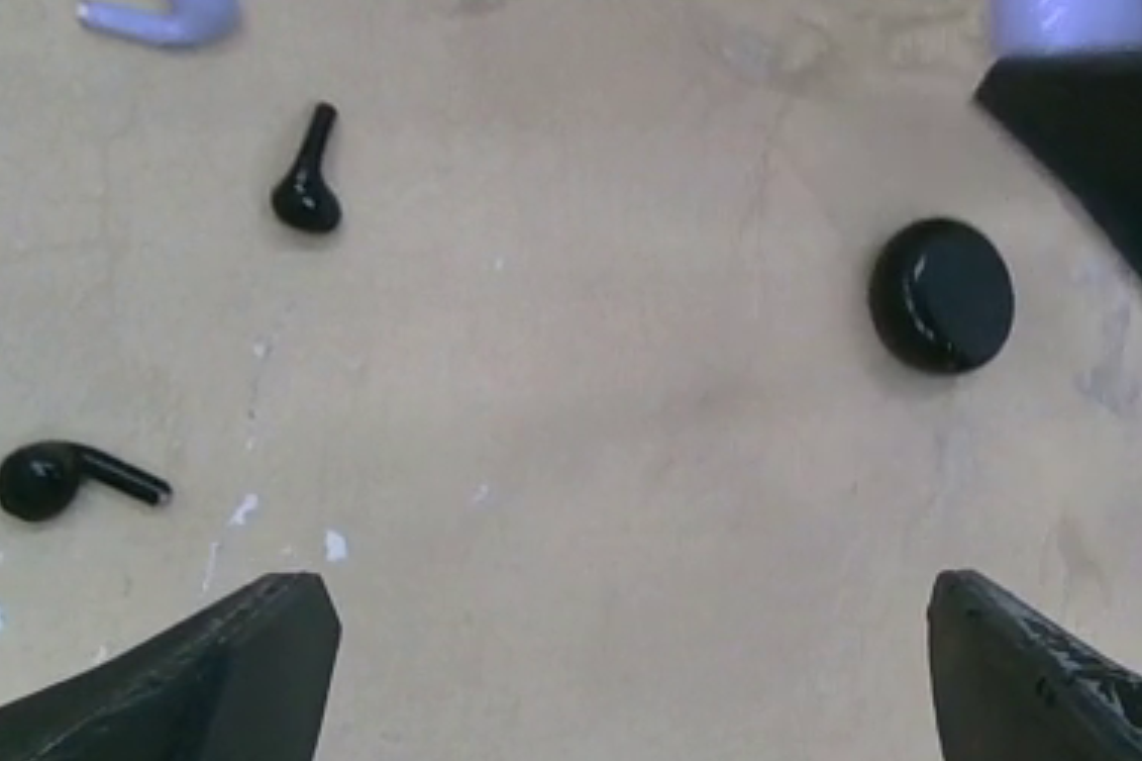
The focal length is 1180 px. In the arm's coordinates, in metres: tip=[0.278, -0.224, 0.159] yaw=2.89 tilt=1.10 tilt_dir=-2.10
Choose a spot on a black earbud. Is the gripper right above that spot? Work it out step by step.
Black earbud: at (40, 480)
Spot straight below the gripper: (339, 618)
Gap right in the picture: about -0.065 m
Gap up in the picture: about 0.027 m
Picture right, in the arm's axes = (cos(yaw), sin(yaw)) = (cos(2.89), sin(2.89)) = (-0.969, 0.249)
Picture up, in the arm's axes = (-sin(yaw), cos(yaw)) = (-0.249, -0.969)
Move = gap right * picture right + gap up * picture up = -0.065 * (-0.969, 0.249) + 0.027 * (-0.249, -0.969) = (0.056, -0.042) m
Target = tip + move = (0.278, -0.224) + (0.056, -0.042) = (0.334, -0.266) m
Length of the move = sqrt(0.056^2 + (-0.042)^2) = 0.070 m
Lined up (within 0.02 m)? 0.070 >= 0.02, so no
